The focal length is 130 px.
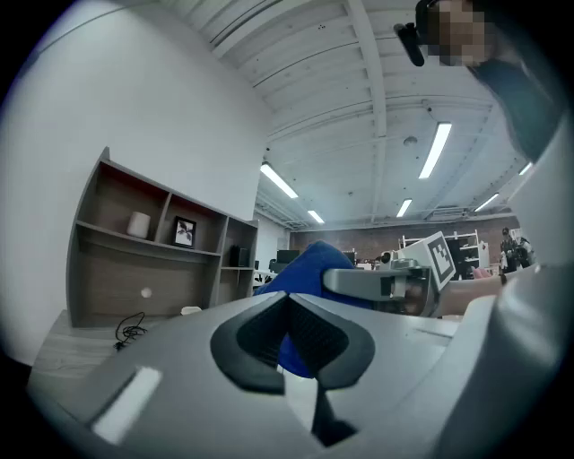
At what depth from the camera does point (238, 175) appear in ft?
3.21

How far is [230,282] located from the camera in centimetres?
82.6

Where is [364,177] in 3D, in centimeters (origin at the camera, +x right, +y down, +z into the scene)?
(180.7, -117.0, 277.1)

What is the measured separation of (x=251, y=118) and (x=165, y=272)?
1.48 meters

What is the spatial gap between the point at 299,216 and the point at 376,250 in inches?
130.77

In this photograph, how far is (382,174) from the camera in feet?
7.59

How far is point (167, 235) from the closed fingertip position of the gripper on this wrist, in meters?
0.71

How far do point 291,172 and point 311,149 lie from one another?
0.77m

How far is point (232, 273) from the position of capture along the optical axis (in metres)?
0.86

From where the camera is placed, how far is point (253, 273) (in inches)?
33.11

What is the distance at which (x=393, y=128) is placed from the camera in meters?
1.51

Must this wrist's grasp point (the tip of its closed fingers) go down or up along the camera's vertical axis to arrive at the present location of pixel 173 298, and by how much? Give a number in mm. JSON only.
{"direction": "down", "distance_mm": 294}

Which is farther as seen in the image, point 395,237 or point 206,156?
point 395,237

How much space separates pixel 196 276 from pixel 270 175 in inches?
80.89

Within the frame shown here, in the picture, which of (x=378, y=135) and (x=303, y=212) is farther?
(x=303, y=212)

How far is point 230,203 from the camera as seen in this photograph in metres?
0.91

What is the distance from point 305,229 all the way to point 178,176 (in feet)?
17.33

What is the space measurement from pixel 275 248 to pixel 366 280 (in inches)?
209.01

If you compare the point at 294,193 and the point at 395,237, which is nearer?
the point at 294,193

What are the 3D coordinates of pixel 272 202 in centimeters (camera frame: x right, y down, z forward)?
(-43.8, -81.7, 413.4)

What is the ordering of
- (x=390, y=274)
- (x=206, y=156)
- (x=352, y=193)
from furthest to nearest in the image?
(x=352, y=193)
(x=206, y=156)
(x=390, y=274)

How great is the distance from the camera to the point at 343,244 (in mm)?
5267

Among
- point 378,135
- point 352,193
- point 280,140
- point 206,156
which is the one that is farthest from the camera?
point 352,193

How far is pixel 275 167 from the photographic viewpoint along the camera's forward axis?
9.104 ft

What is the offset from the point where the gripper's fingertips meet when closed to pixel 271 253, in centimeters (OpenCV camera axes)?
(-58.3, 90.1, 499.8)

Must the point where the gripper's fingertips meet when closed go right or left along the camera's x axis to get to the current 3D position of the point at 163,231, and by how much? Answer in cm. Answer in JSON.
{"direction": "left", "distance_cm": 58.2}

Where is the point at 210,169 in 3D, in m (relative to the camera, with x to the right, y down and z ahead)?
(-0.492, -0.380, 0.770)
